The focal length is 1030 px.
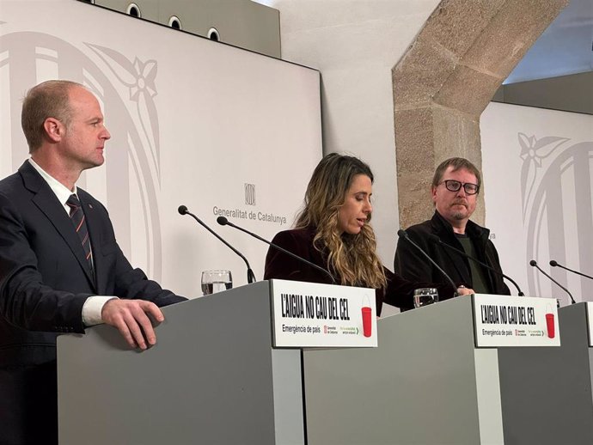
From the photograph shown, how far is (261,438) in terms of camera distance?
2123mm

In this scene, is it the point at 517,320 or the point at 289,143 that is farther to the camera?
the point at 289,143

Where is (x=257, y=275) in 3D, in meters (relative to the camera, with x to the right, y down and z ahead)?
(-0.22, 0.30, 5.90)

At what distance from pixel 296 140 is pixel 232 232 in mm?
936

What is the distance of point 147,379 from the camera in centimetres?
230

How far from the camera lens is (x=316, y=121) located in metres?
6.64

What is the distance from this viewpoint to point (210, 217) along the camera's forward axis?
556cm

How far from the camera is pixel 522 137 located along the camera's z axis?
7605mm

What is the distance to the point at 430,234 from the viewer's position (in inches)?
173

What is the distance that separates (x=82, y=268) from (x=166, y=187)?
2572 mm

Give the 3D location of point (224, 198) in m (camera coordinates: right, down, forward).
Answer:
(-0.39, -0.13, 5.67)

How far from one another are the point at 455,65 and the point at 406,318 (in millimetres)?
3616

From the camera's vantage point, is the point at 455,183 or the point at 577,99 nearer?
the point at 455,183

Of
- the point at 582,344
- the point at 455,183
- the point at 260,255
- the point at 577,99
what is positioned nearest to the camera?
the point at 582,344

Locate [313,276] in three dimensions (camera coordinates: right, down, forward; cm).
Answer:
(6, 20, 387)

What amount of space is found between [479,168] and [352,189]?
9.73ft

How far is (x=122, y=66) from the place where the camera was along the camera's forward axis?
16.9 feet

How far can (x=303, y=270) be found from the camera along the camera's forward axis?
3.89m

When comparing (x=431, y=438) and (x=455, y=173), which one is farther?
(x=455, y=173)

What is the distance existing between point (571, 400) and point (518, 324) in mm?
997

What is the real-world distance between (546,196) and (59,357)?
5766 millimetres

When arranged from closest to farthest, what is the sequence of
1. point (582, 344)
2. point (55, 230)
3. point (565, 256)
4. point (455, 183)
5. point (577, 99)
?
point (55, 230) < point (582, 344) < point (455, 183) < point (565, 256) < point (577, 99)

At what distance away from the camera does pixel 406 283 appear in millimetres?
4180
